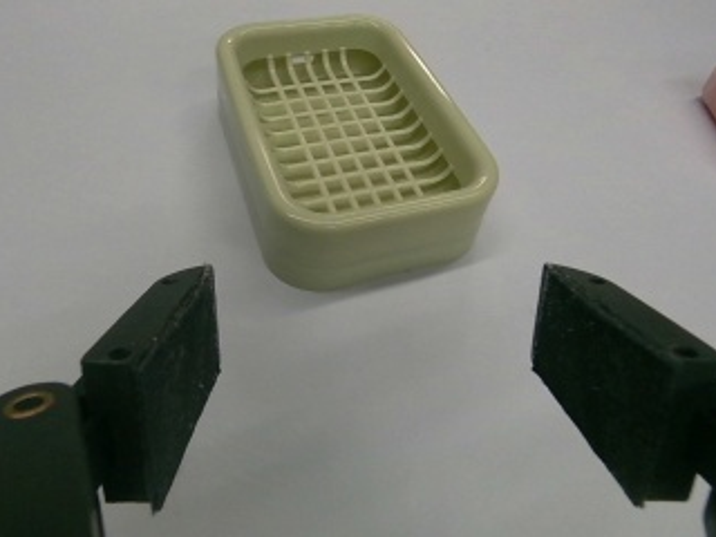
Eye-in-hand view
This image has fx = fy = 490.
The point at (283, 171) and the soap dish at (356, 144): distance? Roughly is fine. 4 cm.
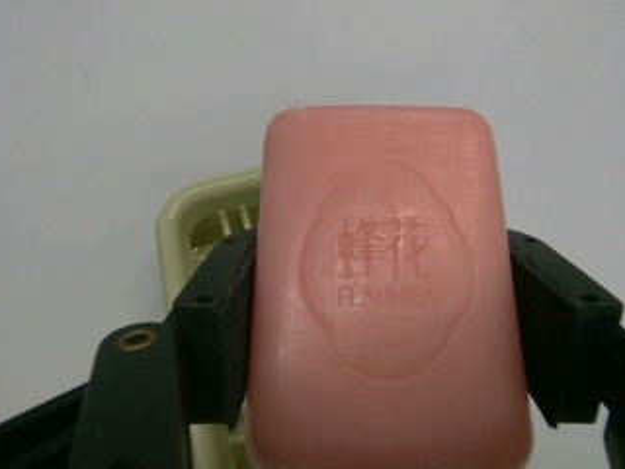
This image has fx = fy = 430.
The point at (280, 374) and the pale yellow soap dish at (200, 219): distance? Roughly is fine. 12 cm.
